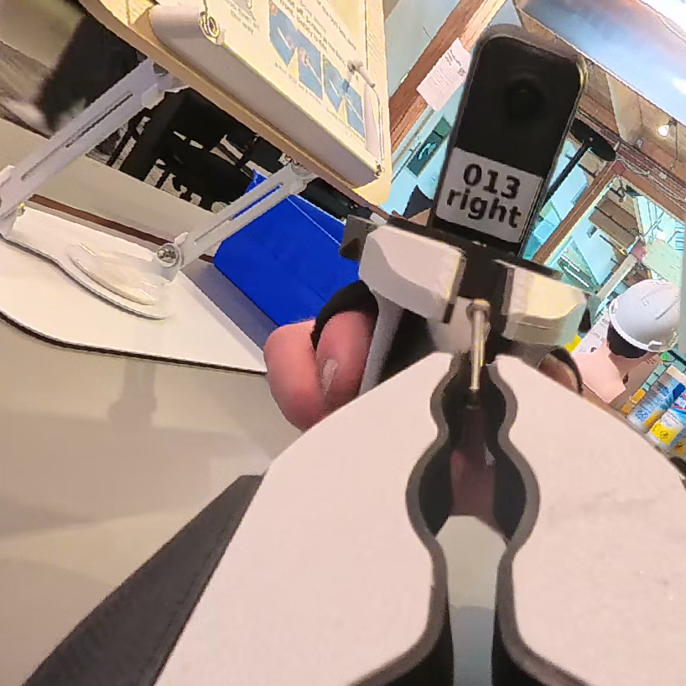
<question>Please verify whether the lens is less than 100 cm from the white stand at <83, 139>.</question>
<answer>yes</answer>
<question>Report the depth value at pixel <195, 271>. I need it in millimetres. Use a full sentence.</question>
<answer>Measured from the camera, pixel <195, 271> is 681 mm away.</answer>
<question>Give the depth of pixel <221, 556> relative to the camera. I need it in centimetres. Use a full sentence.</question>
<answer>Pixel <221, 556> sits 8.3 cm from the camera.</answer>
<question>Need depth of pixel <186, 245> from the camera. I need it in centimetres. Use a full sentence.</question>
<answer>Pixel <186, 245> sits 57.5 cm from the camera.</answer>
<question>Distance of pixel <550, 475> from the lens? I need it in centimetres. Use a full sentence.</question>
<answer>The camera sees pixel <550, 475> at a depth of 8.9 cm.</answer>
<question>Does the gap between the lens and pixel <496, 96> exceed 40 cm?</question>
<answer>no</answer>
